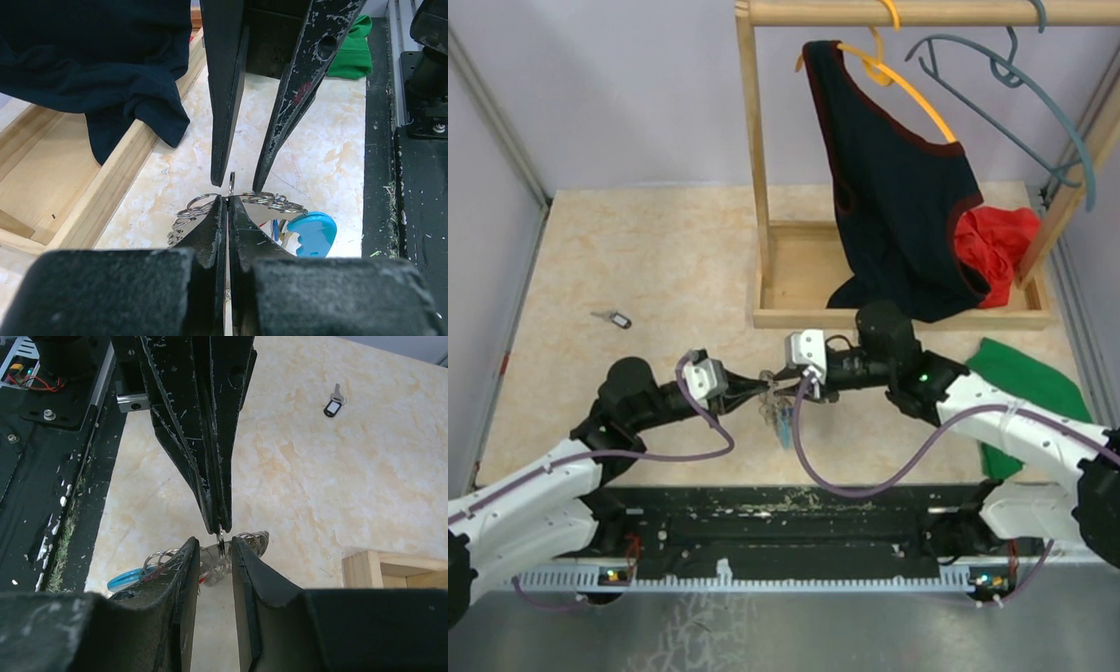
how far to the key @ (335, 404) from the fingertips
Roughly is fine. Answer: about 443 millimetres
